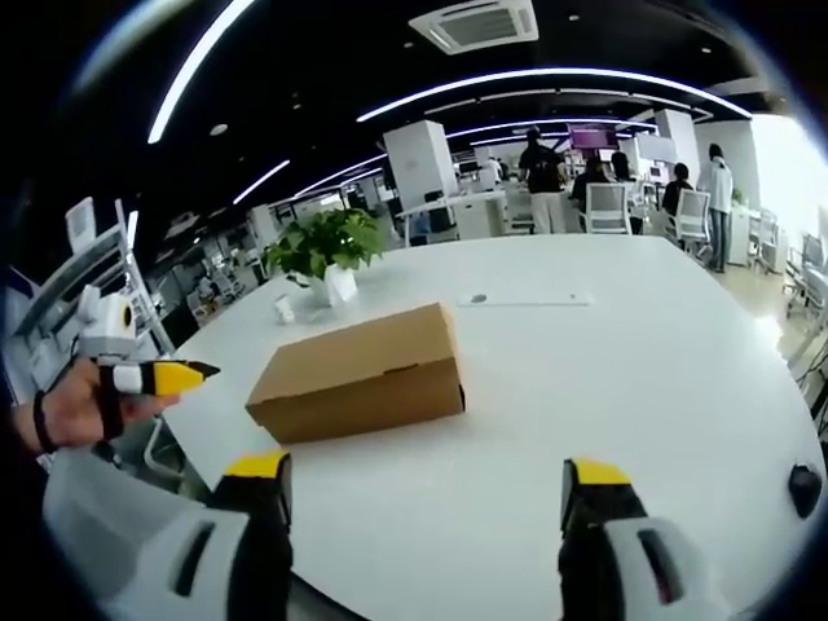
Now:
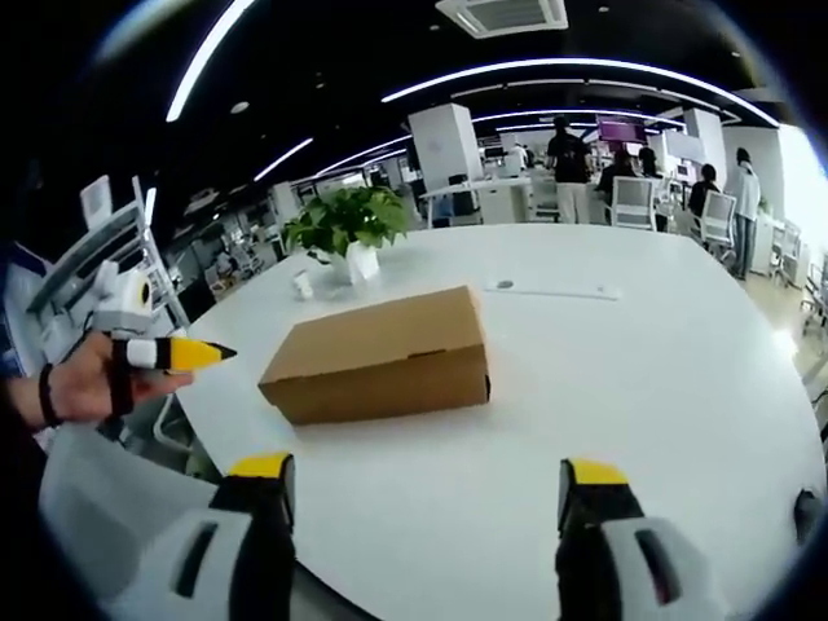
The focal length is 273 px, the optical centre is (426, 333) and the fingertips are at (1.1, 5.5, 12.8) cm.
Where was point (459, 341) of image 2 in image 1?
[431, 356]
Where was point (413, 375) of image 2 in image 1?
[390, 391]
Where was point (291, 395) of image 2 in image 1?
[277, 415]
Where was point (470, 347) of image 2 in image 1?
[441, 361]
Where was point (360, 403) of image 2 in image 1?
[342, 419]
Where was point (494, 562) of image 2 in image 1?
[482, 564]
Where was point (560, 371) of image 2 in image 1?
[535, 379]
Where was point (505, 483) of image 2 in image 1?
[486, 488]
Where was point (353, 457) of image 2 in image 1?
[338, 471]
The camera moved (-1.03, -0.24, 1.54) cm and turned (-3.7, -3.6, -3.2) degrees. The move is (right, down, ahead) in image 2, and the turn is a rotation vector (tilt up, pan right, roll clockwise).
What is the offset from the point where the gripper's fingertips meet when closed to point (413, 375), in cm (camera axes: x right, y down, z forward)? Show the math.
Match in image 1: (390, 391)
Lens distortion: small
Corrected for the turn = (390, 391) rotated by (3.7, 3.6, 3.2) degrees = (405, 371)
Shift in x = 405 - 413 = -8 px, too small to triangulate
Depth by eye: about 29.7 cm
Right of the camera = (x - centre x) * depth / focal length = (413 - 426) * 29.7 / 273 = -1.4 cm
Down from the camera = (y - centre y) * depth / focal length = (375 - 333) * 29.7 / 273 = 4.6 cm
Offset = (right, down, depth) - fingertips = (-1.4, 4.6, 29.7) - (1.1, 5.5, 12.8) = (-2.5, -0.9, 16.9) cm
Between the fingers? no
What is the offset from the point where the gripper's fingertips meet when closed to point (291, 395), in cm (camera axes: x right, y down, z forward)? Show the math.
Match in image 1: (277, 415)
Lens distortion: too large to triangulate
Depth by eye: about 31.9 cm
Right of the camera: about -17.6 cm
Down from the camera: about 8.1 cm
Offset = (right, down, depth) - fingertips = (-17.6, 8.1, 31.9) - (1.1, 5.5, 12.8) = (-18.7, 2.6, 19.1) cm
Between the fingers? no
